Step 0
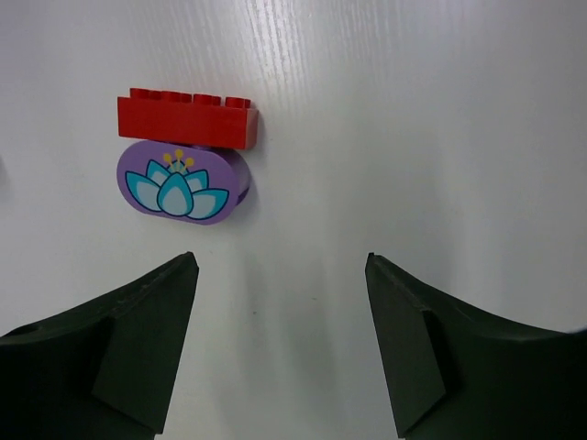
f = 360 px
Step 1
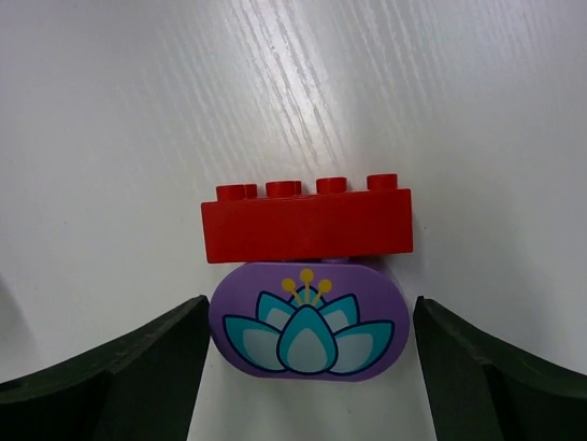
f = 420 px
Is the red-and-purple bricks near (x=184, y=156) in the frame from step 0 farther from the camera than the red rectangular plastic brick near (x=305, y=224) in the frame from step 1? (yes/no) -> yes
